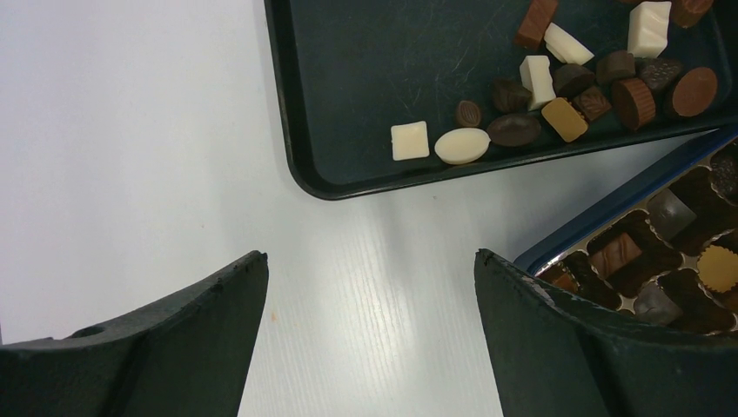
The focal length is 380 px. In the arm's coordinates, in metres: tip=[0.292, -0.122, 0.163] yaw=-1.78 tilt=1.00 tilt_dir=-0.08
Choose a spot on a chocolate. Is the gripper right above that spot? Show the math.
Chocolate: pixel (513, 130)
Where the gripper would land: (409, 252)
Gap right in the image: about 0.080 m
Gap up in the image: about 0.086 m
Image right, in the arm's axes = (cos(yaw), sin(yaw)) = (cos(-1.78), sin(-1.78)) = (-0.208, -0.978)
Image up, in the arm's axes = (-sin(yaw), cos(yaw)) = (0.978, -0.208)
Move = gap right * image right + gap up * image up = 0.080 * (-0.208, -0.978) + 0.086 * (0.978, -0.208) = (0.067, -0.096) m
New position = tip + move = (0.292, -0.122) + (0.067, -0.096) = (0.359, -0.218) m
Length of the move = sqrt(0.067^2 + (-0.096)^2) = 0.117 m
Lined up (within 0.02 m)? 0.117 >= 0.02, so no
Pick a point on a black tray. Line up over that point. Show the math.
Black tray: pixel (383, 60)
Where the gripper would land: (409, 252)
Gap right in the image: about -0.017 m
Gap up in the image: about 0.158 m
Image right, in the arm's axes = (cos(yaw), sin(yaw)) = (cos(-1.78), sin(-1.78)) = (-0.208, -0.978)
Image up, in the arm's axes = (-sin(yaw), cos(yaw)) = (0.978, -0.208)
Move = gap right * image right + gap up * image up = -0.017 * (-0.208, -0.978) + 0.158 * (0.978, -0.208) = (0.158, -0.016) m
New position = tip + move = (0.292, -0.122) + (0.158, -0.016) = (0.450, -0.138) m
Length of the move = sqrt(0.158^2 + (-0.016)^2) = 0.159 m
Lined up already (within 0.02 m)? 0.159 >= 0.02, so no
